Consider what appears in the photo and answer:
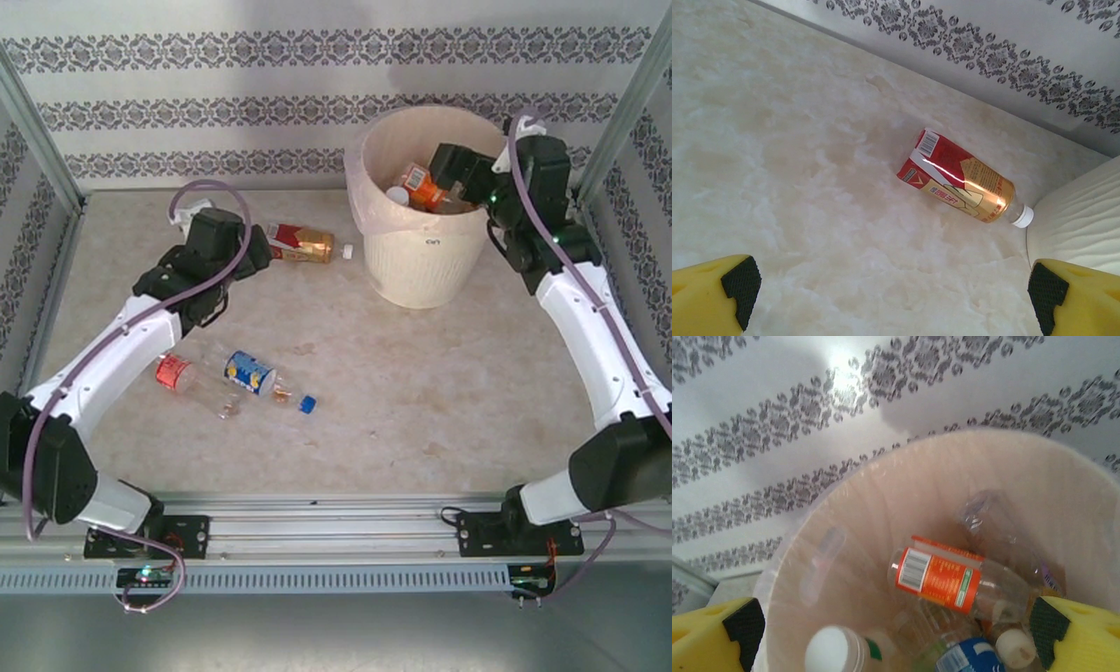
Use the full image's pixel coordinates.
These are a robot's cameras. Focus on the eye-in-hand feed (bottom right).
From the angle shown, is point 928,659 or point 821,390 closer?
point 928,659

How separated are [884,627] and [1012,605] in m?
0.167

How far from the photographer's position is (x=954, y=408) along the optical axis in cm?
38.0

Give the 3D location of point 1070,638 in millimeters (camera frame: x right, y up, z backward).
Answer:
(48, -36, -74)

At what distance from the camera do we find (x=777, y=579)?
0.234m

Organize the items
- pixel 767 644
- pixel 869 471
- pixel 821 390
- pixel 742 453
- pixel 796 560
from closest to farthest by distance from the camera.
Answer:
pixel 767 644
pixel 796 560
pixel 869 471
pixel 821 390
pixel 742 453

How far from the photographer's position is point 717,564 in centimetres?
75.3

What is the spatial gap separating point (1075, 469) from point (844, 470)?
1.181ft

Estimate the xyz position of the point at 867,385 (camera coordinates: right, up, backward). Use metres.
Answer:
(-0.038, 0.163, -0.367)

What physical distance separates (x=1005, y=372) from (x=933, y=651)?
0.334 meters

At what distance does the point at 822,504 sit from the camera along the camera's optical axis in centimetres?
28.3

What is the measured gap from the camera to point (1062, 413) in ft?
1.215

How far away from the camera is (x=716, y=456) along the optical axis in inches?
18.87

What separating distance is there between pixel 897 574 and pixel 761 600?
0.121 m

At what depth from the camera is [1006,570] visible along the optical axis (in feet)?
0.870

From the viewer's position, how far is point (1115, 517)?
161mm

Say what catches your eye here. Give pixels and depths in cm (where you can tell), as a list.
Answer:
- blue-labelled bottle (966,661): 24.4 cm
- white-capped bottle (833,651): 19.2 cm
- crumpled clear bottle (990,521)
- orange-labelled bottle (939,581): 25.6 cm

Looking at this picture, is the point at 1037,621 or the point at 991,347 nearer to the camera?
the point at 1037,621
